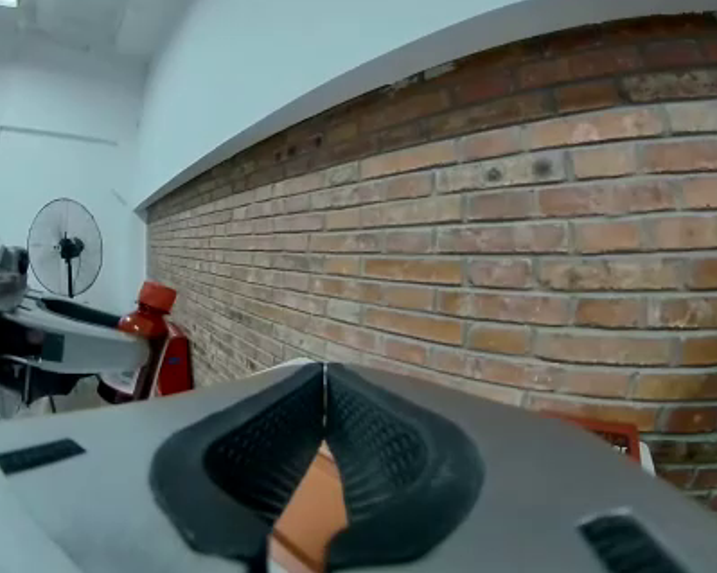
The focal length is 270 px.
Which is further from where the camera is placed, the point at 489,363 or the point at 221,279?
the point at 221,279

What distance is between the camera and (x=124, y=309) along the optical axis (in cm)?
209.1

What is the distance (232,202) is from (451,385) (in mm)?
964

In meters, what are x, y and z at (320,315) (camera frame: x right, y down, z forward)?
(-0.099, 0.078, 0.728)

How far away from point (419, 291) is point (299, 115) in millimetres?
522

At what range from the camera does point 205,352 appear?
1.276 meters

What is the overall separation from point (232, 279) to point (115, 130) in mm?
2445

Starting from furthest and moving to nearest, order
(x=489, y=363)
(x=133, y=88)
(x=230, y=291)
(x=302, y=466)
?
(x=133, y=88), (x=230, y=291), (x=489, y=363), (x=302, y=466)

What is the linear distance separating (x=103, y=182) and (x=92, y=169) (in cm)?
16.6

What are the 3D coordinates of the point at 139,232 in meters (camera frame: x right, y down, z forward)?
(-2.085, -0.419, 2.090)

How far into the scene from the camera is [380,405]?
0.280 ft

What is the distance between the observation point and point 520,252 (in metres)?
0.424

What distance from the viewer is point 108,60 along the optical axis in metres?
1.469

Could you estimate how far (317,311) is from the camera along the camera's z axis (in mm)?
734

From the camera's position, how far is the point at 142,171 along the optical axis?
5.369 feet

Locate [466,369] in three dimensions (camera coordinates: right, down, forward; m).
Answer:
(0.201, 0.159, 0.508)

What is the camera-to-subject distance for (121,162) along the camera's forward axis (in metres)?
1.861

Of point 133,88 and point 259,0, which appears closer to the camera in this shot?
point 259,0

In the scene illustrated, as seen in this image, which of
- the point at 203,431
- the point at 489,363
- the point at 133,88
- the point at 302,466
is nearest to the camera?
the point at 203,431

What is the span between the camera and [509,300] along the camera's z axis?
0.447m

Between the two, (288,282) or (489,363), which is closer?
(489,363)

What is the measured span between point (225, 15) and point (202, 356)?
5.368 ft

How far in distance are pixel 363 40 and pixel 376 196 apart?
0.325 m
